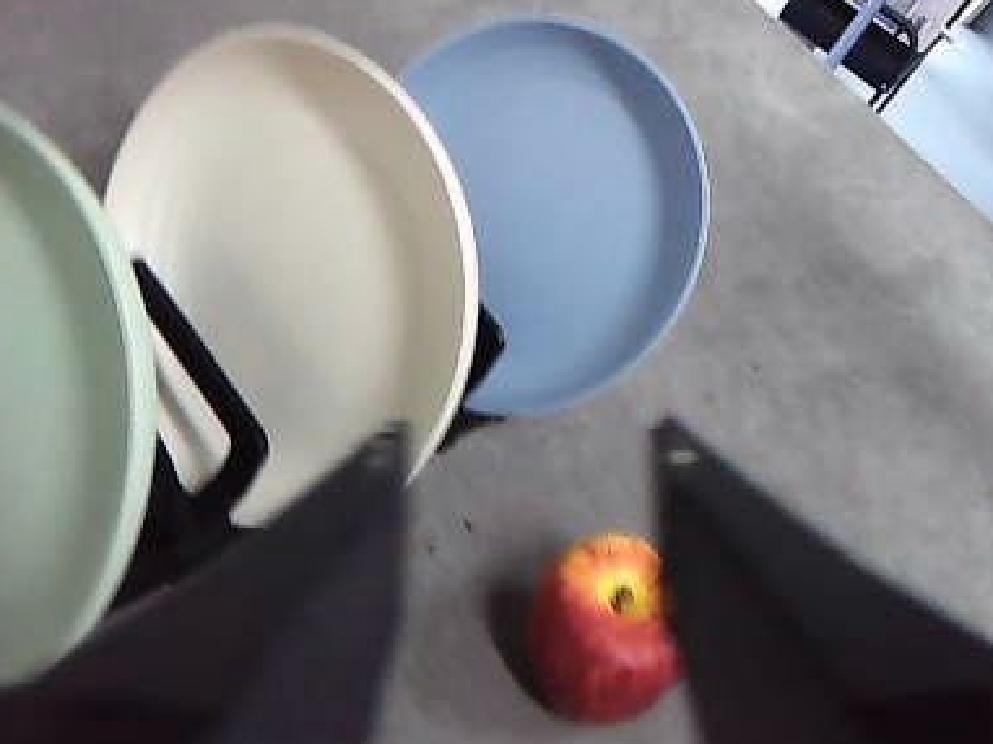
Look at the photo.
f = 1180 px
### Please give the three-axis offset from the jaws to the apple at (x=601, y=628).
2.9cm right, 25.6cm down, 28.4cm forward.

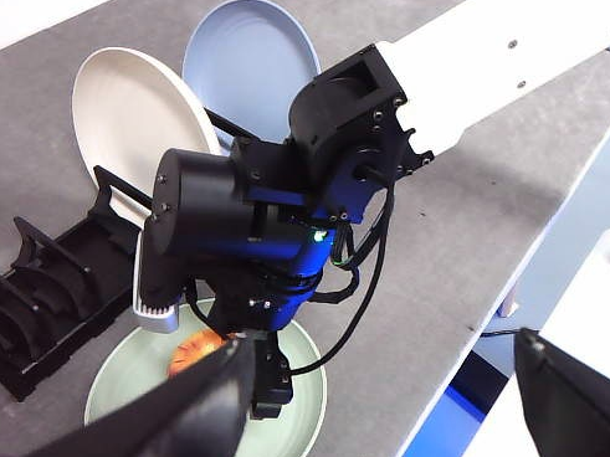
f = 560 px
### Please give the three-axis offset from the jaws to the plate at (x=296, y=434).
7.7cm left, 25.9cm down, 28.1cm forward.

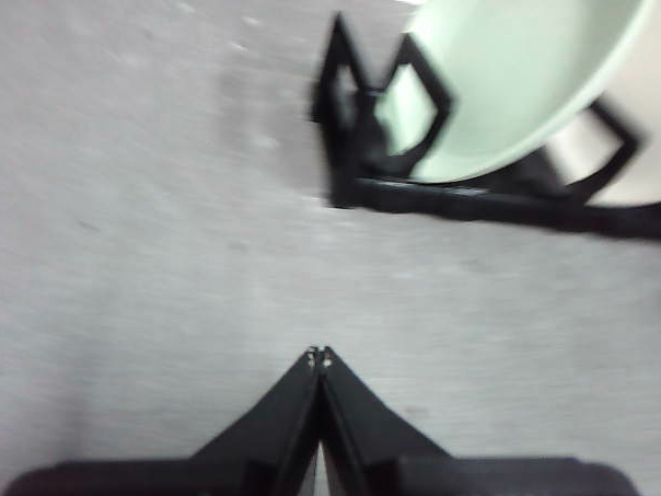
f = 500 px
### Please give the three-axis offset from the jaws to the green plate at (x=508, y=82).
11.8cm right, 6.8cm up, 21.6cm forward.

